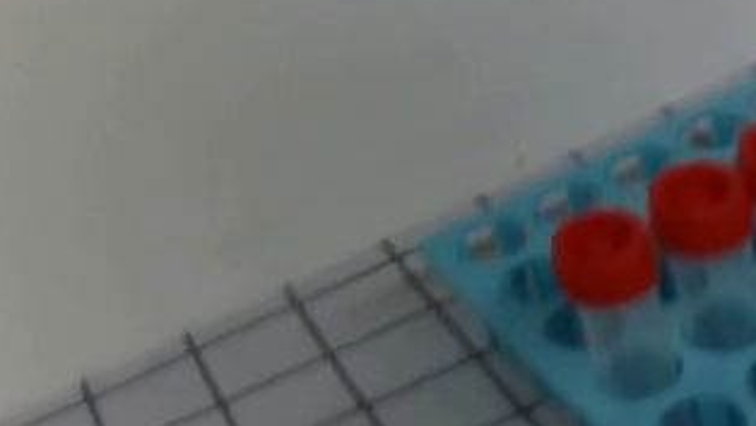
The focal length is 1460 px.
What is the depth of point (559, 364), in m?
0.505
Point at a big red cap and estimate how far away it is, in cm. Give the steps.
Location: (603, 251)
Edges: (556, 275), (652, 243)
Apparent span = sqrt((652 - 556)^2 + (275 - 243)^2) = 101 px
Physical span: about 3.1 cm
Distance from the camera = focal length * physical span / apparent span = 1460 * 3.1 / 101 = 44.8 cm
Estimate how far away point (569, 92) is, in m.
0.679
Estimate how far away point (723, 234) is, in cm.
46.2
